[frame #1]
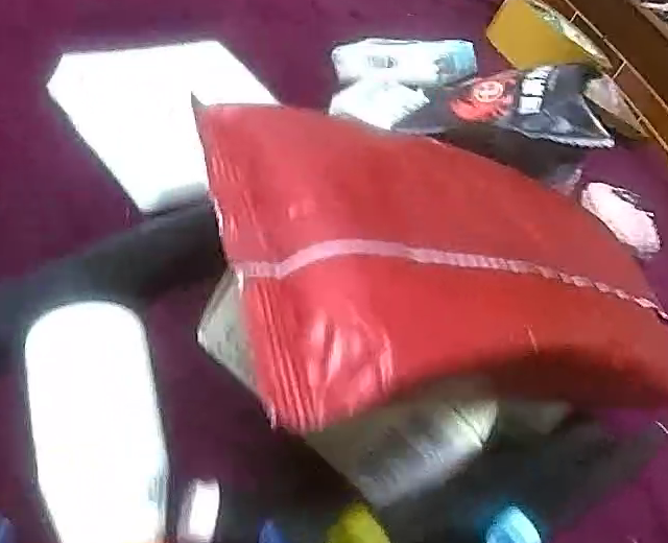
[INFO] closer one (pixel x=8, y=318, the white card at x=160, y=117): Pixel x=8, y=318
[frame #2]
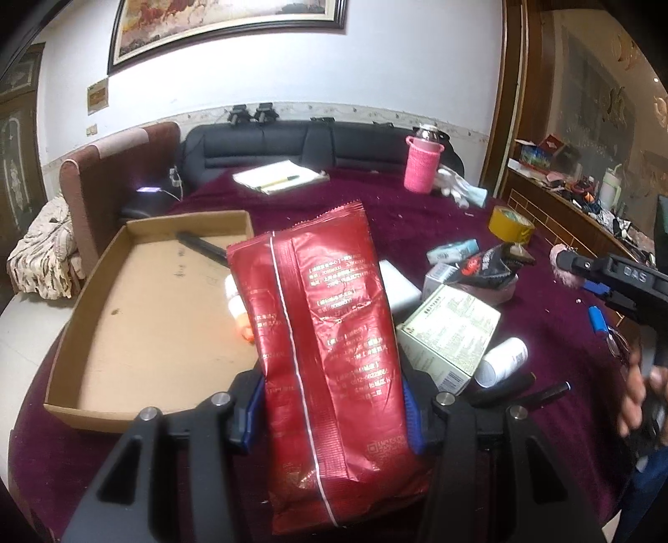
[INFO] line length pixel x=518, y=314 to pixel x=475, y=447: 32 cm
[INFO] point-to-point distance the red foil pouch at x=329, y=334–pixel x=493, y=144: 196 cm
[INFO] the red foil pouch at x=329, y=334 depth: 9 cm
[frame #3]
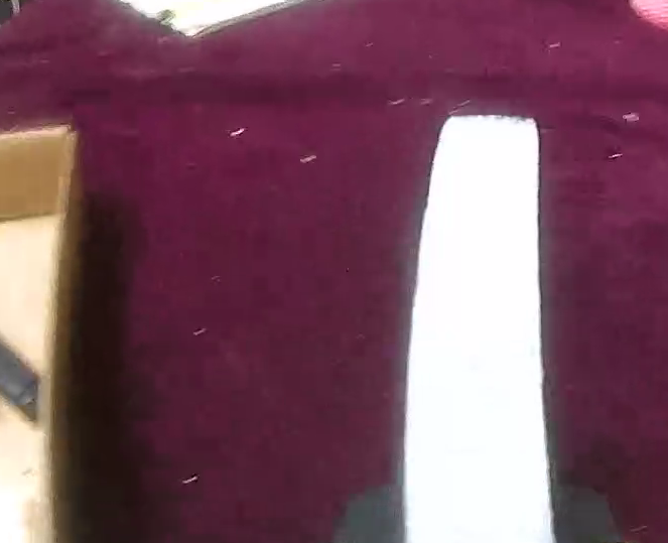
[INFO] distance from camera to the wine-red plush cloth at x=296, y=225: 25 cm
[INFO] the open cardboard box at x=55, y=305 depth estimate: 17 cm
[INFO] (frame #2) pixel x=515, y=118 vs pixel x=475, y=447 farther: Pixel x=515, y=118
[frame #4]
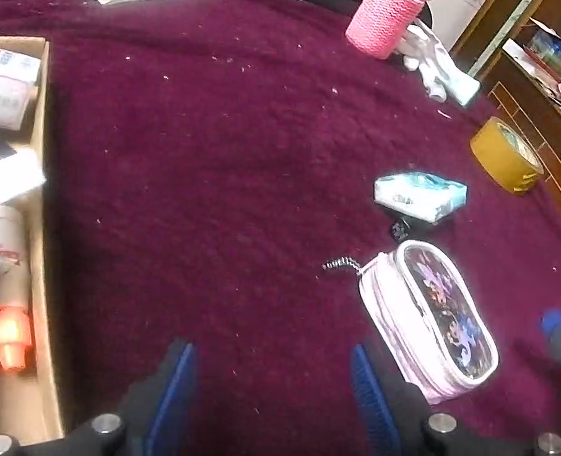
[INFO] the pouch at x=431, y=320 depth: 19 cm
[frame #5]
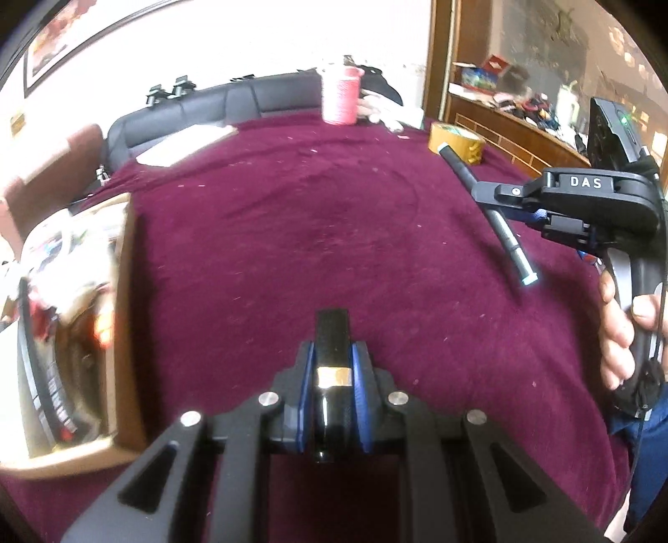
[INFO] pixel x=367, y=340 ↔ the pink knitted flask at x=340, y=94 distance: 53 cm
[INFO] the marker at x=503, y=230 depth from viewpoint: 16 cm
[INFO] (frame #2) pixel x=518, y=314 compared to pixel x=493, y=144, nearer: Pixel x=518, y=314
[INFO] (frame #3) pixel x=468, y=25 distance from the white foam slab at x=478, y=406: 38 cm
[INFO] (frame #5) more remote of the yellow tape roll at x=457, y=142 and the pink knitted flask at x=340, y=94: The pink knitted flask
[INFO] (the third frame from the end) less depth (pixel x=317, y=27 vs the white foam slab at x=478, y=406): The white foam slab at x=478, y=406
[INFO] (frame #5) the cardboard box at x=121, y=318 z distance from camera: 13 cm
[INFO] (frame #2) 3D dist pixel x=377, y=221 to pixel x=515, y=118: 169 cm
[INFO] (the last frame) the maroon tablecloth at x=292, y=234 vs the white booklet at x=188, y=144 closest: The maroon tablecloth
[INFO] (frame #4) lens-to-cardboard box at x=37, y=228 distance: 14 cm
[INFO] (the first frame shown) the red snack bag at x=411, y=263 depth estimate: 11 cm
